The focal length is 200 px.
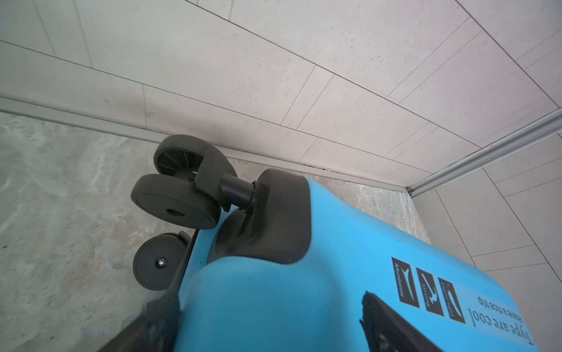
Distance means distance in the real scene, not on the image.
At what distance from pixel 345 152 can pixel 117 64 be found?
47.5cm

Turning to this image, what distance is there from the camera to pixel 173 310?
0.077 metres

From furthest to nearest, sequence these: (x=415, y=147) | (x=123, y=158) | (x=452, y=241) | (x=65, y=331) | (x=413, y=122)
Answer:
(x=452, y=241) → (x=415, y=147) → (x=413, y=122) → (x=123, y=158) → (x=65, y=331)

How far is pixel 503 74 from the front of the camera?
1.147ft

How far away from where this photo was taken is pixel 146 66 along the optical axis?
11.42 inches

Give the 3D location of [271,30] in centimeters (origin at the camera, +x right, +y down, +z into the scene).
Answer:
(-0.1, -19.8, 26.7)

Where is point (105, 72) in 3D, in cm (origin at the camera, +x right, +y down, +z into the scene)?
(-24.6, -15.8, 29.1)

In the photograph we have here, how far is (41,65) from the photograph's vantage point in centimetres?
27.3

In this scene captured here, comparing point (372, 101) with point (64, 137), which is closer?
point (64, 137)

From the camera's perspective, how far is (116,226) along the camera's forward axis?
262 millimetres

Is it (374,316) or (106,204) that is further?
(106,204)

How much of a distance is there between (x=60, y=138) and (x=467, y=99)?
704 mm

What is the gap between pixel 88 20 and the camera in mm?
241

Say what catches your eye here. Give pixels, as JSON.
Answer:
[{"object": "blue shell", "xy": [334, 243]}]

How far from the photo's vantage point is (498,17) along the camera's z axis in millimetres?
275

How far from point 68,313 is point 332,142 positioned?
1.632 feet

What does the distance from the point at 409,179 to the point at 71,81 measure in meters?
0.833

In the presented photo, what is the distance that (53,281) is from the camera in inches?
8.45
